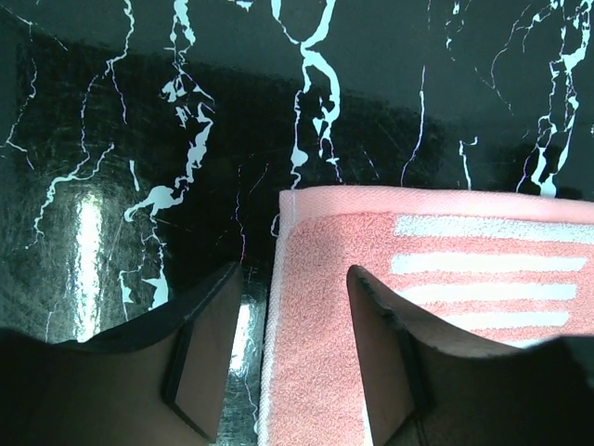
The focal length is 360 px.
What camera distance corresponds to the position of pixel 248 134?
5.56 inches

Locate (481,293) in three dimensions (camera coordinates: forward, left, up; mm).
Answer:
(190, -97, -35)

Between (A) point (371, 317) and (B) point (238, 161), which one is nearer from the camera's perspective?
(A) point (371, 317)

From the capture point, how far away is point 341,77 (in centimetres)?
14.6

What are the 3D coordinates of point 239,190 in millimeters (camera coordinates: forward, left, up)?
(146, 23, 14)

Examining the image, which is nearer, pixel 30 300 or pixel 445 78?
pixel 30 300

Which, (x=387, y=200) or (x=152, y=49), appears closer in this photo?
(x=152, y=49)

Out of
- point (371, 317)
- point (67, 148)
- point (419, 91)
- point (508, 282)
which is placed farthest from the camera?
point (508, 282)

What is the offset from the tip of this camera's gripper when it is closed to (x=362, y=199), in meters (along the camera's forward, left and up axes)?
(0.011, -0.030, 0.031)

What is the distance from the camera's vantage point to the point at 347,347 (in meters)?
0.176

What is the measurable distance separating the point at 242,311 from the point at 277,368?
3.4 centimetres

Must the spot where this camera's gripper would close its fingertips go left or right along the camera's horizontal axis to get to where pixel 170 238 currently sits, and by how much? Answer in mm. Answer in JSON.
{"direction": "left", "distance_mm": 49}

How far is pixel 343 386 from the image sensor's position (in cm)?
18.1

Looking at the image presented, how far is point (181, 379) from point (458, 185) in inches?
5.97

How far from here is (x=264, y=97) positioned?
0.458 feet

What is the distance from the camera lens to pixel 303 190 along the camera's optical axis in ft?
0.502

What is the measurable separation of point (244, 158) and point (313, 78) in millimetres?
42

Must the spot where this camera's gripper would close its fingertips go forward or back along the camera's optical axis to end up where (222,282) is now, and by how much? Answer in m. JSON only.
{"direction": "back", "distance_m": 0.032}

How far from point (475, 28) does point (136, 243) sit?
0.170 metres

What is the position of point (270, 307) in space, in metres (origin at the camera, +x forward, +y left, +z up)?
(0.162, 0.012, -0.036)

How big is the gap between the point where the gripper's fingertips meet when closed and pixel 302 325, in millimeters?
32

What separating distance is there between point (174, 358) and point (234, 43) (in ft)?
0.365

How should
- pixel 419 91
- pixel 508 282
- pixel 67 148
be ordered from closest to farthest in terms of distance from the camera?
pixel 67 148 < pixel 419 91 < pixel 508 282

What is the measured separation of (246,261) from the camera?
0.154 metres

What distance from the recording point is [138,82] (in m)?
0.126

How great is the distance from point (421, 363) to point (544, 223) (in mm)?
174

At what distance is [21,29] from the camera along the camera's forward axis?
0.114m
